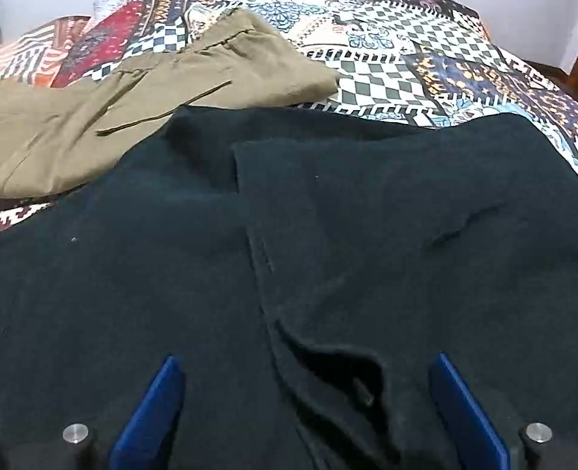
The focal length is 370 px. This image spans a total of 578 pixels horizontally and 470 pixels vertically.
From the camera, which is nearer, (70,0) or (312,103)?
(312,103)

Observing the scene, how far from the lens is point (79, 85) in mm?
358

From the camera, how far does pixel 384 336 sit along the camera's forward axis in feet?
0.402

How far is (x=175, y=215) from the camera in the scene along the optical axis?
0.519 feet

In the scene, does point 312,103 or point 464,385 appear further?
point 312,103

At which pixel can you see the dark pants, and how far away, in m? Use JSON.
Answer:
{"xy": [207, 257], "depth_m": 0.146}

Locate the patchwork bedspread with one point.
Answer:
(426, 45)

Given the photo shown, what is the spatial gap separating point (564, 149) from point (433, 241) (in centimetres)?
28.2

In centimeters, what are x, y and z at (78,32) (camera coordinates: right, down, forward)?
(-50.9, -49.3, 69.5)

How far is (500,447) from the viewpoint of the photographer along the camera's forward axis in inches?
2.37

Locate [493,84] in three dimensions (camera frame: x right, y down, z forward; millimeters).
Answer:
(252, -194, 389)

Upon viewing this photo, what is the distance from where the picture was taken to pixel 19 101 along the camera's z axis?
29.6 centimetres

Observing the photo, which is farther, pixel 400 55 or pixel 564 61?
pixel 564 61

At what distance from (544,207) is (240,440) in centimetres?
18.1

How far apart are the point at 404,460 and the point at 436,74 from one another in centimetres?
37.5

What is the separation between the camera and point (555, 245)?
5.86 inches

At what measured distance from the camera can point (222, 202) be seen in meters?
0.160

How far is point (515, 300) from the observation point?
13.2cm

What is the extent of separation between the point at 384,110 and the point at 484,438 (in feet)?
0.890
